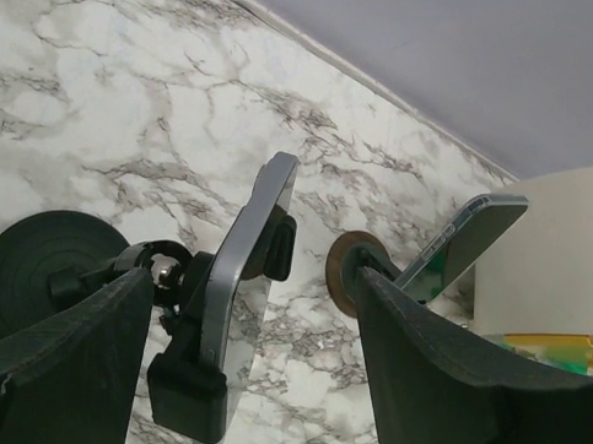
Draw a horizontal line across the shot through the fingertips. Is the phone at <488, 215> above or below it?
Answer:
In the shot, the phone at <488, 215> is above the fingertips.
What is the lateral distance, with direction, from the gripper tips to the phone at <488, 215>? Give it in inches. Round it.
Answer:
Looks like 7 inches right.
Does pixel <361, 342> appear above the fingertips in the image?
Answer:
No.
